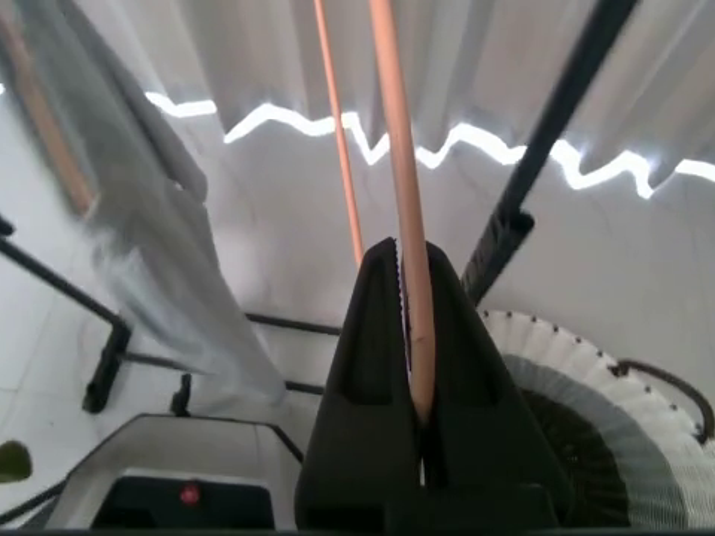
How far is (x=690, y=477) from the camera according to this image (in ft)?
2.356

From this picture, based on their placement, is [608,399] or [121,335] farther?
[121,335]

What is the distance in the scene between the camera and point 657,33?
3.170ft

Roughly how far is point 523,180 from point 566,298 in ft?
3.008

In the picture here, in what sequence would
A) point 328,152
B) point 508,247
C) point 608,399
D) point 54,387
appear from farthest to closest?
point 328,152 → point 54,387 → point 608,399 → point 508,247

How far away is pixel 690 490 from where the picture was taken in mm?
724

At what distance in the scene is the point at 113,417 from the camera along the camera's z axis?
43.01 inches

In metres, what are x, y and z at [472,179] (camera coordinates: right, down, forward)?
(0.321, -0.246, 1.340)

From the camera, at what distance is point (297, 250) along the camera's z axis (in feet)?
4.132

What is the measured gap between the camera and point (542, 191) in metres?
1.315

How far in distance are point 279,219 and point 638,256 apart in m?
0.952

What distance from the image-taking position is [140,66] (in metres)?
1.276

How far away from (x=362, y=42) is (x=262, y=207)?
1.603ft

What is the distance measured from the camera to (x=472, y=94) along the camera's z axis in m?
1.253

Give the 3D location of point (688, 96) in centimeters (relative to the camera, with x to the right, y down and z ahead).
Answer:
(76.7, -39.8, 110.2)

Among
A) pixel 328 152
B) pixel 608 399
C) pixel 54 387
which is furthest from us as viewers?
pixel 328 152

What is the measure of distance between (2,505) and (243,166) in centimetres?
96.7

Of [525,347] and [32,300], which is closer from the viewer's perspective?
[525,347]

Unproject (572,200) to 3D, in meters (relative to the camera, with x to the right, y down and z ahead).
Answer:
(0.586, -0.185, 1.308)

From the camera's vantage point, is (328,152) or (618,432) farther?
(328,152)

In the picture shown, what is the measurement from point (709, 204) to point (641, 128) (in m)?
0.303

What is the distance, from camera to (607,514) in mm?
914
